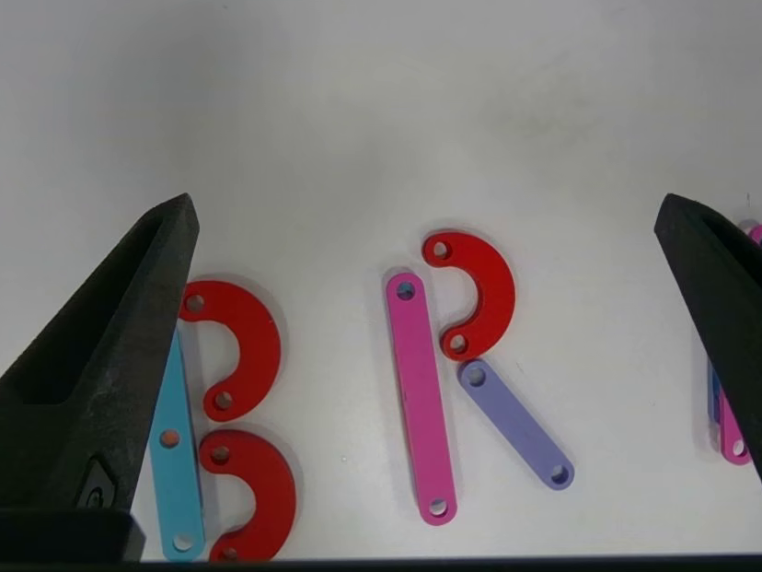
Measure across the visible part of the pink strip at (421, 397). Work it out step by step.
Actual size: about 13.2 cm
Edge pixels: (403, 272), (440, 524)
Apparent size = sqrt((440 - 403)^2 + (524 - 272)^2) = 255 px
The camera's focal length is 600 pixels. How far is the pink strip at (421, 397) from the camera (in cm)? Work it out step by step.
Distance from the camera = focal length * actual size / apparent size = 600 * 13.2 / 255 = 31.1 cm
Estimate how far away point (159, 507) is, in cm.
28.2
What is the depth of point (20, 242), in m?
0.292
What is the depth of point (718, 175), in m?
0.345
